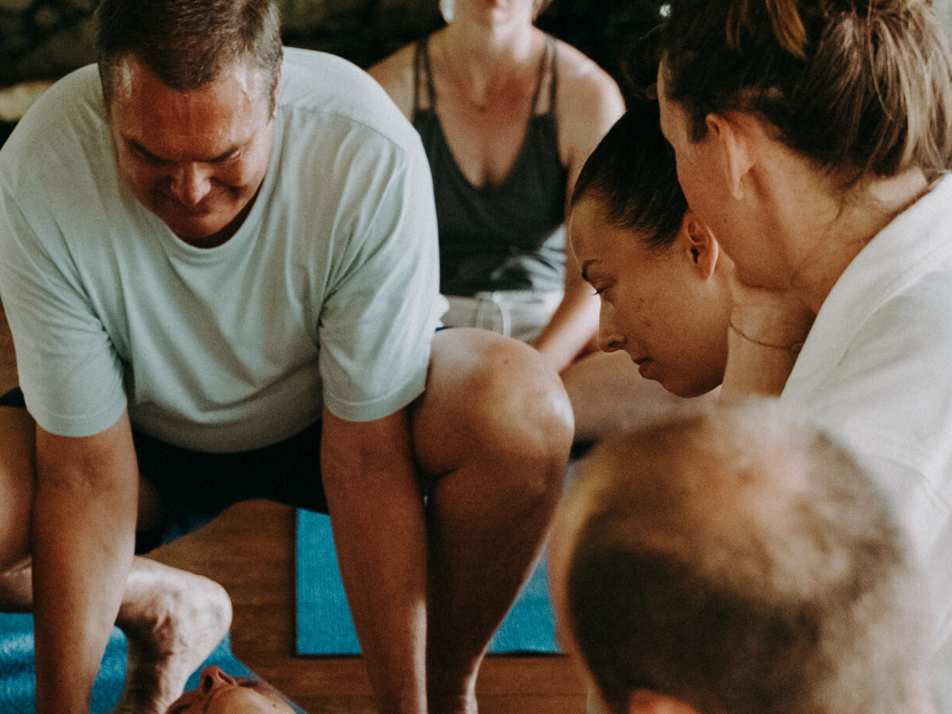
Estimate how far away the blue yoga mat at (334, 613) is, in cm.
257.0
